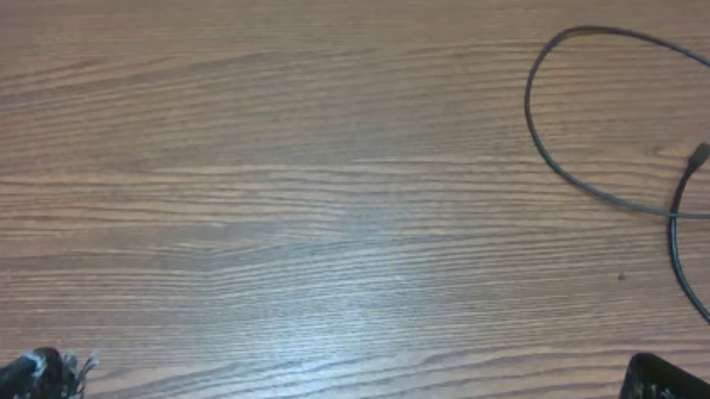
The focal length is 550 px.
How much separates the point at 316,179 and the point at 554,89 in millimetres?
238

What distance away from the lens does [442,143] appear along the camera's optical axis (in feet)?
1.592

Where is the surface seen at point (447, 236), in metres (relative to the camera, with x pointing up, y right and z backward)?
(-0.030, 0.076, -0.452)

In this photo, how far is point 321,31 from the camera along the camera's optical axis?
0.533 metres

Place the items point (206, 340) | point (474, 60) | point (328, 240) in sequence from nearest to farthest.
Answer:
point (206, 340)
point (328, 240)
point (474, 60)

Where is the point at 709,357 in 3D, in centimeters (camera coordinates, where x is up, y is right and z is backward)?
(-11.9, 26.7, -41.7)

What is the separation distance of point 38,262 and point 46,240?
0.019 m

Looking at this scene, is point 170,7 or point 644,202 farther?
point 170,7

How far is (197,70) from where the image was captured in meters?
0.514

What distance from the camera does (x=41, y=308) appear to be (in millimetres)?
425

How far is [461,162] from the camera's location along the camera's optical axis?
47.9cm

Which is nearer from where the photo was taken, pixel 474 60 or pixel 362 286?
pixel 362 286

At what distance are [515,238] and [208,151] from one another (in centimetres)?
27.1

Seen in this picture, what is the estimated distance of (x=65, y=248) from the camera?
44.4 centimetres

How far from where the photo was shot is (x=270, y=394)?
1.325 feet

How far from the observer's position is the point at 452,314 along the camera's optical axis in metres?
0.427

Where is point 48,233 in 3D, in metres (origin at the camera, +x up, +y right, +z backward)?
(-0.027, -0.250, -0.449)

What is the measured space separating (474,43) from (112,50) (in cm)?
34.9

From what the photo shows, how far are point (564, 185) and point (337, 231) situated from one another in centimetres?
19.9

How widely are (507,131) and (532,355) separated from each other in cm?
19.3

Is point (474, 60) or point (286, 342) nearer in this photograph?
point (286, 342)

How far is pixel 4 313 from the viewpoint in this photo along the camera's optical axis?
1.390ft

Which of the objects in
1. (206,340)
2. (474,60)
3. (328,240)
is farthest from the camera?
(474,60)
